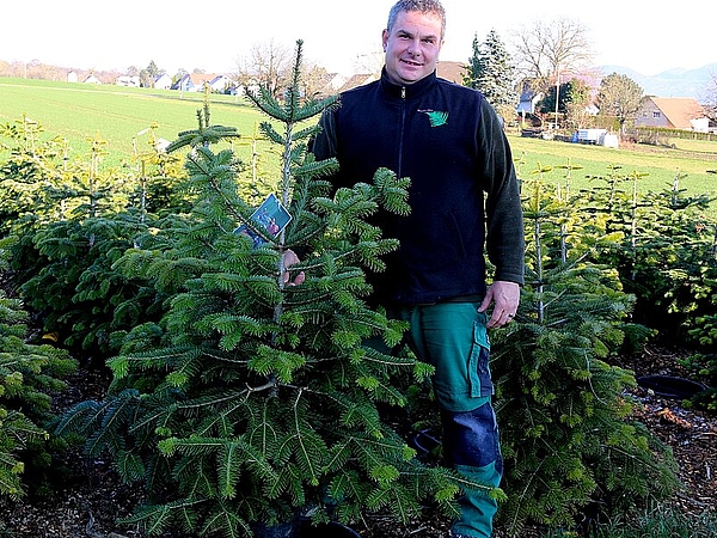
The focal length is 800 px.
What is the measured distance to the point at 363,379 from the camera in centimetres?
326

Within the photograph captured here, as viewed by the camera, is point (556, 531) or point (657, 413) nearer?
point (556, 531)

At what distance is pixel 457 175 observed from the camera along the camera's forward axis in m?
3.68

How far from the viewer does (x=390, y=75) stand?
144 inches

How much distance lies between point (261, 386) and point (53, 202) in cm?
592

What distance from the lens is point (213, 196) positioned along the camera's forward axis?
322 cm

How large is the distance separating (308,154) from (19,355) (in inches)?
66.5

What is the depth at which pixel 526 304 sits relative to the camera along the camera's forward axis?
14.7 ft

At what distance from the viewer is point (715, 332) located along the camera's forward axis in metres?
6.23

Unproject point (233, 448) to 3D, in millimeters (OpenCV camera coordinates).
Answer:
(-489, 705, 3117)

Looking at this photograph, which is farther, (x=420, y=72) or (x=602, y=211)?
(x=602, y=211)

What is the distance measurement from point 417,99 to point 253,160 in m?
4.22

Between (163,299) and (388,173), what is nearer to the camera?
(388,173)

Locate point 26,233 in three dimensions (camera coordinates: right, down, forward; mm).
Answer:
(-3341, -356, 7974)

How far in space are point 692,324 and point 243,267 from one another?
238 inches

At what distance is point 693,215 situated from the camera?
8.88m

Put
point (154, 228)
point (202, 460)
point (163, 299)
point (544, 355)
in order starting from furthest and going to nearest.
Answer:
point (154, 228), point (163, 299), point (544, 355), point (202, 460)

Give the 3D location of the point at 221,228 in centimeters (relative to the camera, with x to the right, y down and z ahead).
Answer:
(-58, -17, 336)

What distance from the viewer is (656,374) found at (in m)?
7.36

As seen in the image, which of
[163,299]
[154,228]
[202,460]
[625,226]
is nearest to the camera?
[202,460]

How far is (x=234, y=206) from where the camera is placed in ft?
10.8

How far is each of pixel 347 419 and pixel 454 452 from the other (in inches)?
28.1

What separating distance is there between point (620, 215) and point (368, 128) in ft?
21.3
